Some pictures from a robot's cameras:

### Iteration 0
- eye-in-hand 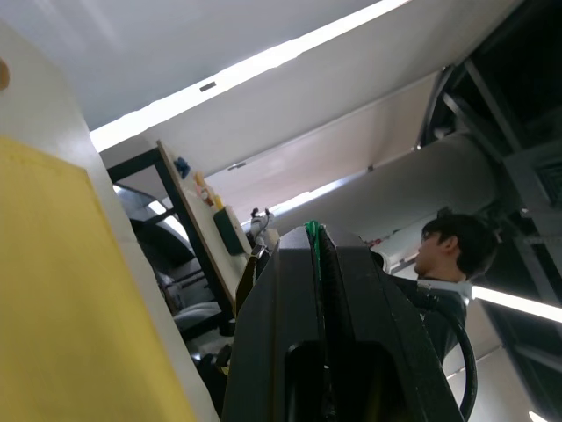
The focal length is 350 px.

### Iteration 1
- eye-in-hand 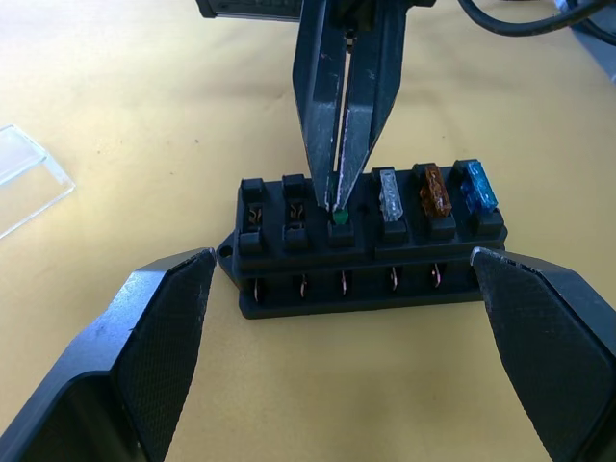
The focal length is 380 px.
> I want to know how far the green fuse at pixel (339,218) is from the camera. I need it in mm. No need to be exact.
128 millimetres
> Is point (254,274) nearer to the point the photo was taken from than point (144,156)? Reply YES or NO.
YES
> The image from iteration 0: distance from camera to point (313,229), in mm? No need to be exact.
99 millimetres
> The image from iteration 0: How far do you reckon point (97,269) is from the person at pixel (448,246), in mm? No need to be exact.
878 millimetres
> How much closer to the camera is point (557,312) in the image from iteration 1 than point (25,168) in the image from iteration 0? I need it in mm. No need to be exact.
336 millimetres
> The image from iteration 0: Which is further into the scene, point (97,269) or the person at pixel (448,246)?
the person at pixel (448,246)
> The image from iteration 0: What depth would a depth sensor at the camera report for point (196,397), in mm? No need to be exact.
547 millimetres
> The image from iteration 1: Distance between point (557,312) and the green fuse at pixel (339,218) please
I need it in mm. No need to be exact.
71 millimetres
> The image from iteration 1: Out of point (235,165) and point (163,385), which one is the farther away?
point (235,165)
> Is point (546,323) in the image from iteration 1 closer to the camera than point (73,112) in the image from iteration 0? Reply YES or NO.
YES
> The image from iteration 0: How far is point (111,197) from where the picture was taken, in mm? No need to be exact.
636 millimetres
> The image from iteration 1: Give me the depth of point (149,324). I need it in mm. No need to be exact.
67 millimetres
